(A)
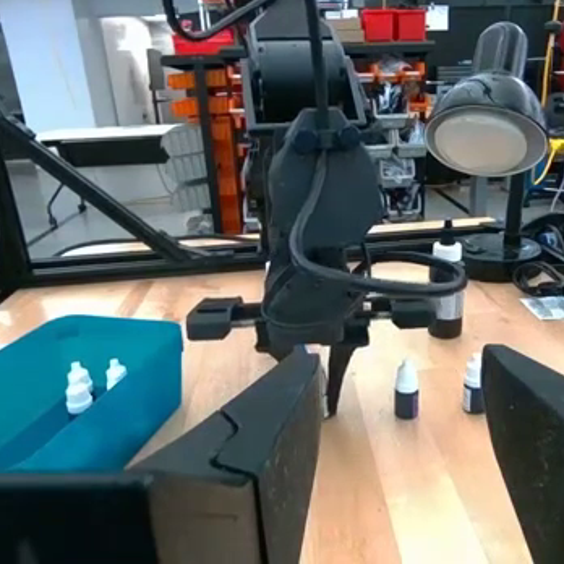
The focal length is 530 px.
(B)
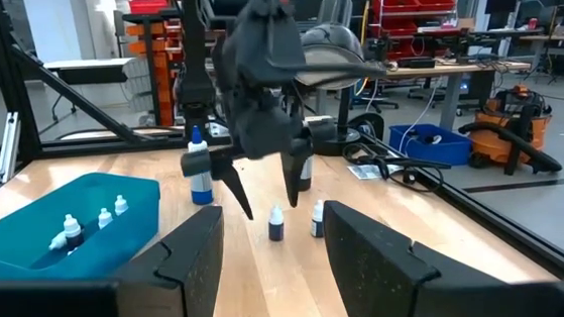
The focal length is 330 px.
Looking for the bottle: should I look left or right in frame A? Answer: Right.
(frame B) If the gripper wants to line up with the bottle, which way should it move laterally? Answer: Left.
